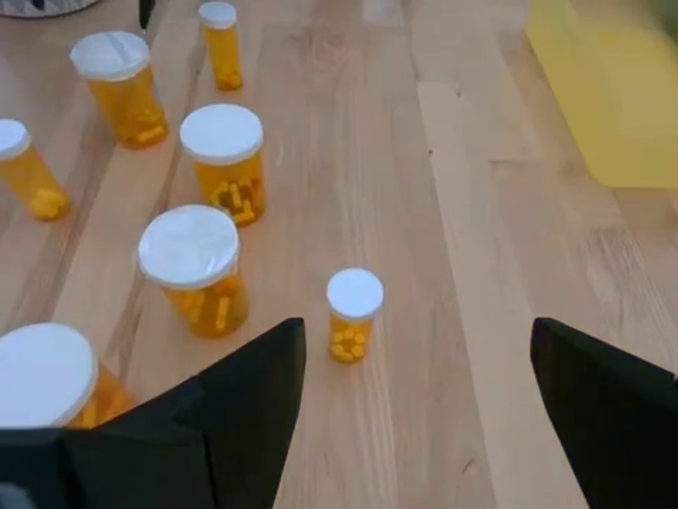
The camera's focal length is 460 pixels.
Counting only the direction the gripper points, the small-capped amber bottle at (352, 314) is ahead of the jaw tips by 8.7 centimeters.
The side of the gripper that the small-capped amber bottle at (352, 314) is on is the left.
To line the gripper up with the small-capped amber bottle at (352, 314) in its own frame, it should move 2.0 centimeters to the left and 4.1 centimeters down.
